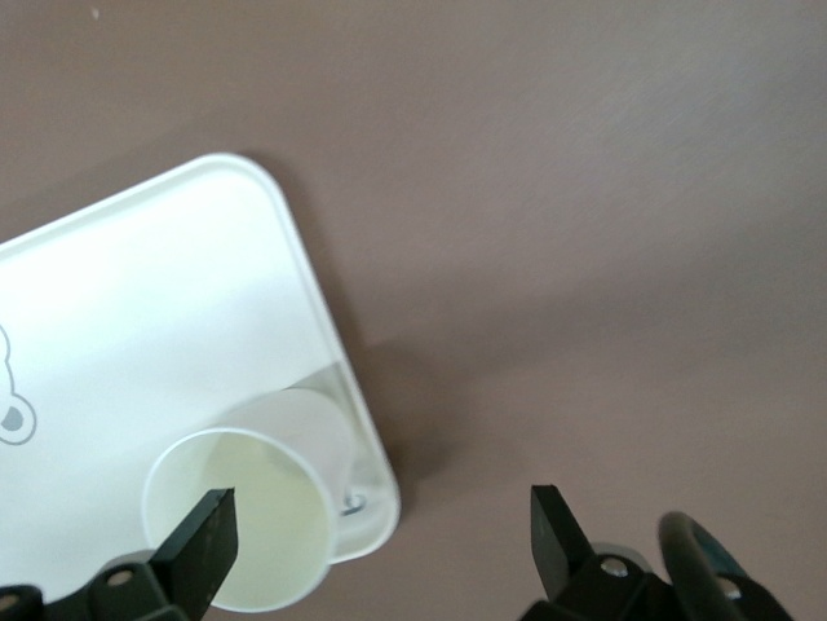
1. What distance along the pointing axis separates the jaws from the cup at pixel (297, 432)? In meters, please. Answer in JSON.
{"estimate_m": 0.048}
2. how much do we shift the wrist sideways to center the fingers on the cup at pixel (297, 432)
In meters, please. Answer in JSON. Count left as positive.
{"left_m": 0.039}
